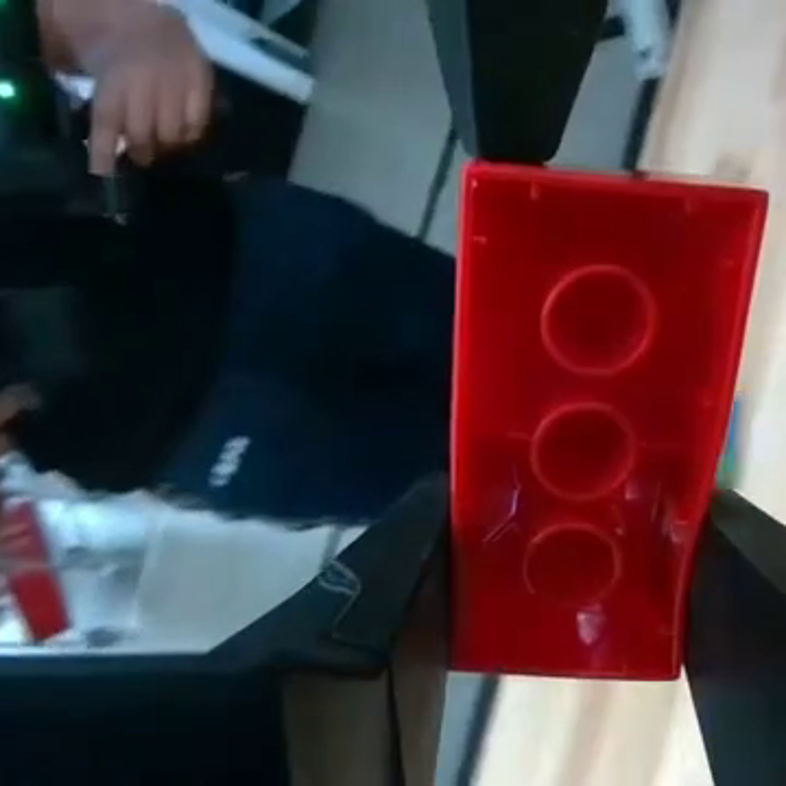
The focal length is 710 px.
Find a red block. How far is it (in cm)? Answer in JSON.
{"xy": [605, 260], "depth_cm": 7.6}
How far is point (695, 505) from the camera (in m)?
0.087
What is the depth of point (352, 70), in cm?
353.6
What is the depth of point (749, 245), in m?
0.075
